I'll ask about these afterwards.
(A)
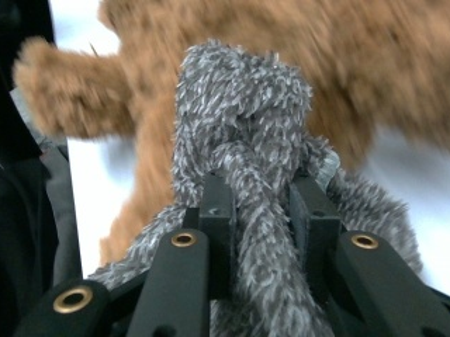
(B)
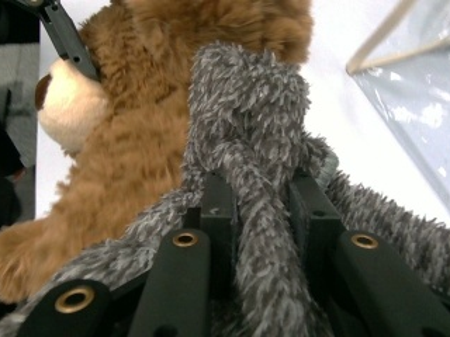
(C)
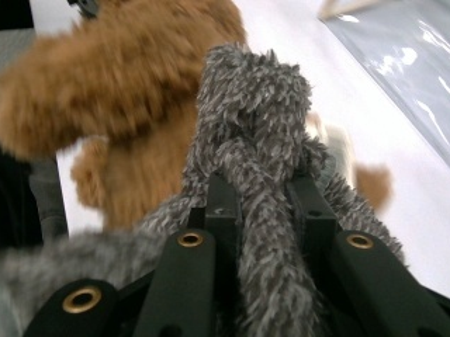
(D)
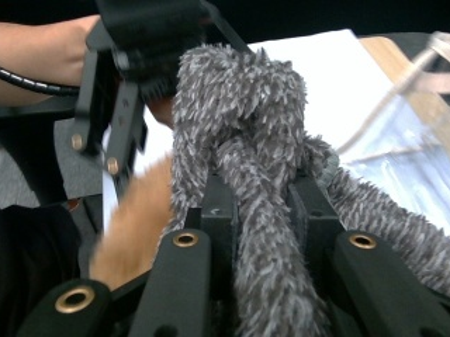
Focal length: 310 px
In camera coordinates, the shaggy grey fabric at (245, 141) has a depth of 0.100 metres.
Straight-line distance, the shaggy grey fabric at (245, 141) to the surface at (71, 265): 0.422 metres.
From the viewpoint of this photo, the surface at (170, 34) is 0.162 metres away.
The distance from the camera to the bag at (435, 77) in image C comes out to 0.293 metres.
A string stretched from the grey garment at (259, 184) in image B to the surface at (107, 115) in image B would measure 0.114 metres.
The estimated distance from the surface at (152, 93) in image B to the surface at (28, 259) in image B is 0.110 metres.
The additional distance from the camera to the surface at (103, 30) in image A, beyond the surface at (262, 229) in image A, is 0.273 metres.
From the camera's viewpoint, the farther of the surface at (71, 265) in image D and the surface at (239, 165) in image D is the surface at (71, 265) in image D.
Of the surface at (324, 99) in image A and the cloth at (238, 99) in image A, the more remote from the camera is the surface at (324, 99) in image A.
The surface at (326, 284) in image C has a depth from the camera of 0.070 metres.
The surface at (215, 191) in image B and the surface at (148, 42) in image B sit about 0.114 metres from each other.
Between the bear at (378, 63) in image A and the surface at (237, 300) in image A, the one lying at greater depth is the bear at (378, 63) in image A.
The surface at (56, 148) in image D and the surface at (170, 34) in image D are 1.324 metres apart.
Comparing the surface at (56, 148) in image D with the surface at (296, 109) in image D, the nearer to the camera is the surface at (296, 109) in image D.
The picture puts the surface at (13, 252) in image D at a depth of 0.375 metres.
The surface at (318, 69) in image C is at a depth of 0.304 metres.
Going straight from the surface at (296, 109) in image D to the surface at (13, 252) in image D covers 0.415 metres.
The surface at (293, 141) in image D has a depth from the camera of 0.097 metres.
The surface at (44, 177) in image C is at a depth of 0.344 metres.
